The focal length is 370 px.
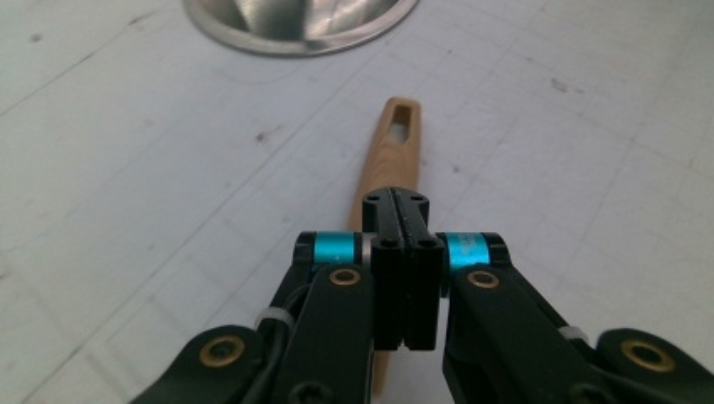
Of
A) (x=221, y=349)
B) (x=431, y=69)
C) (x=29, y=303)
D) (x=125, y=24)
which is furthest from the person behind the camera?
(x=125, y=24)

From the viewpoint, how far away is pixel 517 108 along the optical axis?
0.567 ft

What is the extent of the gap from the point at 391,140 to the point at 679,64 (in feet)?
0.52

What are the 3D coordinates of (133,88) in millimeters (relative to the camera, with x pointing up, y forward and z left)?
(57, 184, 113)

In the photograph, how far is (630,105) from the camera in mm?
172

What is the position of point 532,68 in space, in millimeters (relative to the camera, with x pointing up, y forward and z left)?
(68, 186, -91)

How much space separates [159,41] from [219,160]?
9.5 centimetres

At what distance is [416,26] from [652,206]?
144 mm

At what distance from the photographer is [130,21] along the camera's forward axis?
8.27 inches

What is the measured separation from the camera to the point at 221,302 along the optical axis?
13.1cm

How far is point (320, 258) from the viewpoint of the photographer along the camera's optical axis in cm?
7.7

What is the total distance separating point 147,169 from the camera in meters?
0.16

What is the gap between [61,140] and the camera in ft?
0.55

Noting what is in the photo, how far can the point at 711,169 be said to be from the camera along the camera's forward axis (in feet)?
0.51

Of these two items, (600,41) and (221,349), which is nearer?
(221,349)

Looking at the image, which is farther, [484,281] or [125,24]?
[125,24]

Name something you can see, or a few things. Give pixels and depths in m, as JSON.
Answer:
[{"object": "wooden handle", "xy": [394, 155], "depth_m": 0.147}]

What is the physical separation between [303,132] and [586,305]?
0.13 metres
